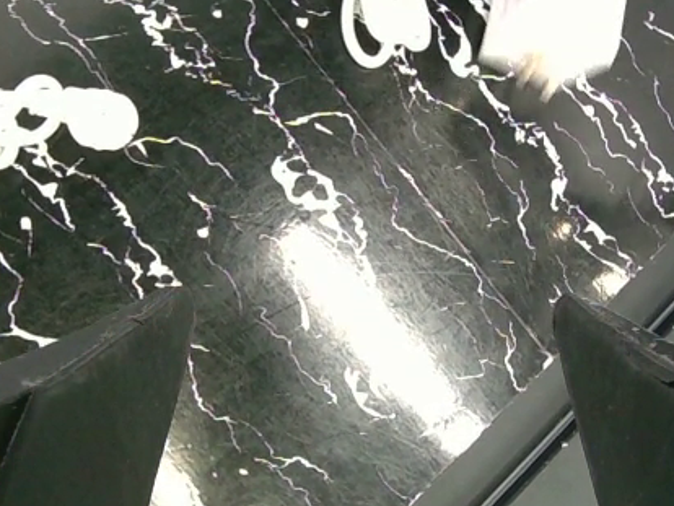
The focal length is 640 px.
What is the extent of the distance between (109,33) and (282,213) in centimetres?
13.7

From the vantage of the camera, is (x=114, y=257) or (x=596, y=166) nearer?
(x=114, y=257)

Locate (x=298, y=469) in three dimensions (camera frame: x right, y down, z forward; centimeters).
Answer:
(-2.1, 12.0, 36.0)

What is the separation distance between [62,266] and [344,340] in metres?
0.157

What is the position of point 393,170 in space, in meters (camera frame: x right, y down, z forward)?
(0.034, -0.050, 0.377)

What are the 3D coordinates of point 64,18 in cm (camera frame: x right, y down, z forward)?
(-14.8, -12.8, 34.9)

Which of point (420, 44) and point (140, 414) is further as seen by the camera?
point (420, 44)

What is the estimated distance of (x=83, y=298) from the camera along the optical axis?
1.131ft

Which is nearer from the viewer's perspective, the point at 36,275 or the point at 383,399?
the point at 36,275

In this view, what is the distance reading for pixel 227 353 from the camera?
35.6cm

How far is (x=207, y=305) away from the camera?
355 millimetres

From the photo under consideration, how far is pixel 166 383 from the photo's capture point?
0.138 m

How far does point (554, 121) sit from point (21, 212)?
12.45 inches

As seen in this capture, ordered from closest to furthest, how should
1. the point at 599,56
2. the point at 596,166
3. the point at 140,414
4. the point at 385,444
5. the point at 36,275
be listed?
the point at 140,414
the point at 599,56
the point at 36,275
the point at 385,444
the point at 596,166

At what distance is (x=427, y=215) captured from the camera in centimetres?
38.0

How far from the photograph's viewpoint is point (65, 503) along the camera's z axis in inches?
3.81

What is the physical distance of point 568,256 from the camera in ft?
1.297

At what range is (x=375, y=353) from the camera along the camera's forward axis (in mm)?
371

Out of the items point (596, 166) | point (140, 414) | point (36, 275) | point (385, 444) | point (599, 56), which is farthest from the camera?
point (596, 166)

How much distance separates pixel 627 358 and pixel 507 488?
310 millimetres

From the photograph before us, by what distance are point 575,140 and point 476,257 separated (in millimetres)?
104

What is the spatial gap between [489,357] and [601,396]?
0.269 m

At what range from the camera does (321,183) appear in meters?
0.370
